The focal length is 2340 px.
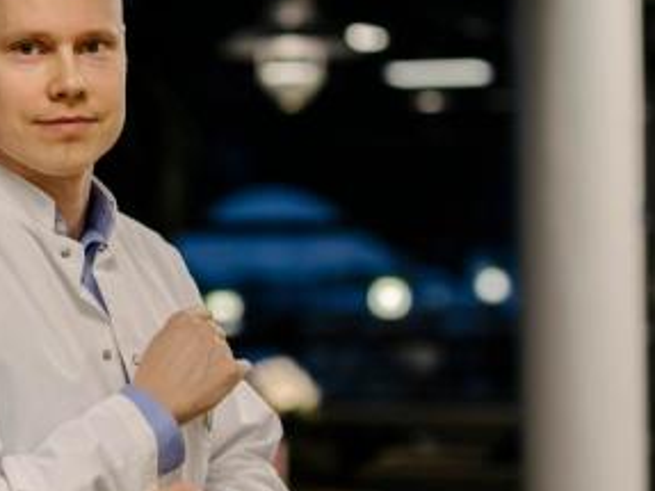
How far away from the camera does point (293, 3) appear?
43.6 ft

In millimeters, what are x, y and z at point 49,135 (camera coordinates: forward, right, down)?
(2198, -262, -103)

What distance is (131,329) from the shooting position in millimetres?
2304

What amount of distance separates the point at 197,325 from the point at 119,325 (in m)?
0.12

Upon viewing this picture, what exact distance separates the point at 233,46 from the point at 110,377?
1044cm

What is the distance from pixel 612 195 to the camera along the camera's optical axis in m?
8.01

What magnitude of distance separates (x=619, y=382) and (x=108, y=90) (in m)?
6.02

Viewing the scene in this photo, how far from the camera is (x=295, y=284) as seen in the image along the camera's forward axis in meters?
19.7

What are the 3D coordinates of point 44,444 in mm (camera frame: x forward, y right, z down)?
(2094, -254, 179)

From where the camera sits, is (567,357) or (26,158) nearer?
(26,158)

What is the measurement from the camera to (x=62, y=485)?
2.04 m

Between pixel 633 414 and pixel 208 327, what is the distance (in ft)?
19.9

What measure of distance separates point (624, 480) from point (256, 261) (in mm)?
11737

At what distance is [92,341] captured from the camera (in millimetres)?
2233

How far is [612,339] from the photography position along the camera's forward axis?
804cm

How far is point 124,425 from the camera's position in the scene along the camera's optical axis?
6.83 feet

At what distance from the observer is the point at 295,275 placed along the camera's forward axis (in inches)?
777

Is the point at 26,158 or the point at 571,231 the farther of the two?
the point at 571,231

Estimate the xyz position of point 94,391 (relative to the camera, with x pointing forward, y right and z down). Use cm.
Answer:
(221, -22, 14)

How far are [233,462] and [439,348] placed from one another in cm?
1647
